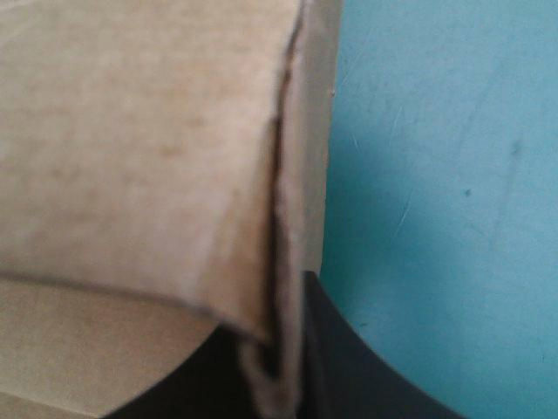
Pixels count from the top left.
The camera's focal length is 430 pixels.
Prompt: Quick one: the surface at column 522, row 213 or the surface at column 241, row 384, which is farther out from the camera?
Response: surface at column 522, row 213

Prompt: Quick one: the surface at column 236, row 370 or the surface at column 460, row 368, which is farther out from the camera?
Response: surface at column 460, row 368

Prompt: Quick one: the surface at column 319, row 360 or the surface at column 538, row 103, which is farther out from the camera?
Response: surface at column 538, row 103

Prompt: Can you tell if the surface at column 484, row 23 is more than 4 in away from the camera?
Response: yes

